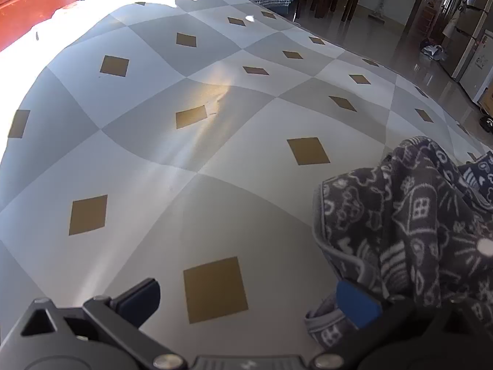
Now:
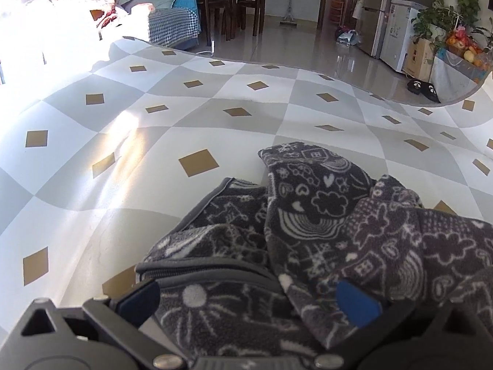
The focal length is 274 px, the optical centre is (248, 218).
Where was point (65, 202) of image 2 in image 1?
[138, 148]
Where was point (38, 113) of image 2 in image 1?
[121, 39]
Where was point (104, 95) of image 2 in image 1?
[197, 39]
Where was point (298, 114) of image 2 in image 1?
[399, 125]
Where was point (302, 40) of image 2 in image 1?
[388, 39]
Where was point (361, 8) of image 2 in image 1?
[453, 27]
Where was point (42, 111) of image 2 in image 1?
[125, 38]
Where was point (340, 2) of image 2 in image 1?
[431, 14]
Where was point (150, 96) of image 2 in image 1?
[247, 54]
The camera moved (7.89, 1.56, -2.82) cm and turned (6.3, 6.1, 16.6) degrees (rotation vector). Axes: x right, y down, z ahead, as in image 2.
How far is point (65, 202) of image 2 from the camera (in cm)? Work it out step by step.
Match in image 1: (138, 148)
Lens distortion: too large to triangulate
Depth by eye: about 32.3 cm
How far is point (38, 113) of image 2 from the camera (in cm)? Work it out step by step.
Match in image 1: (121, 39)
Lens distortion: too large to triangulate
Depth by eye: about 38.9 cm
